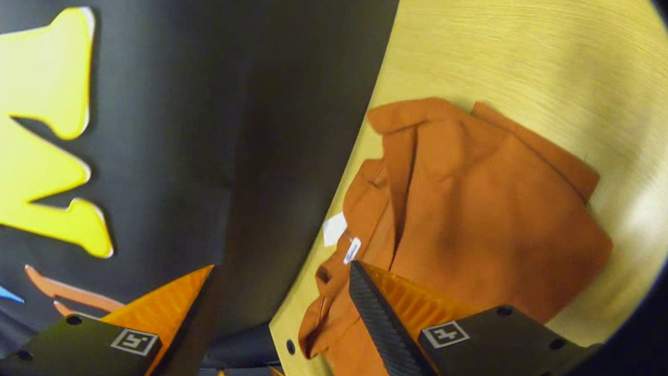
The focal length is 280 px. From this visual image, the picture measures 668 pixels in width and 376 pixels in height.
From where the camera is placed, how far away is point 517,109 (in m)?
0.205

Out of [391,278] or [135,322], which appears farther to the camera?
[391,278]

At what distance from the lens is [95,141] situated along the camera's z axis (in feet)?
0.686

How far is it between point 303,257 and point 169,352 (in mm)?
503

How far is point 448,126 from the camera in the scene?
244 mm

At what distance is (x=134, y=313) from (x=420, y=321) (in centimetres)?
11.1

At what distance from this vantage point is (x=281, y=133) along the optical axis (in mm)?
332

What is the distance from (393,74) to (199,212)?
35.0 centimetres

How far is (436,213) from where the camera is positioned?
272 millimetres

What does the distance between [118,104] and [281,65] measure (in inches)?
7.33

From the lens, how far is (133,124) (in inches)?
8.79

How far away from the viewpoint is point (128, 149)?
23.6 centimetres

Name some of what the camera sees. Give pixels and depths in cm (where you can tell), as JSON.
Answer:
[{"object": "folded orange ribbed garment", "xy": [470, 199], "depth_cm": 23.7}, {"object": "pale wooden table", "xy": [556, 37]}]

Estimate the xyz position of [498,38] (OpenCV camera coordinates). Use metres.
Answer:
(0.177, -0.156, 0.203)

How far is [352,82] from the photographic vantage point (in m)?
0.353

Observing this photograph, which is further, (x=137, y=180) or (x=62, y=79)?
(x=137, y=180)

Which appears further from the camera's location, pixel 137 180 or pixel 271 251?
pixel 271 251

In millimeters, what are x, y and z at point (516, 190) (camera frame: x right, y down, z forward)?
(159, 8, 200)
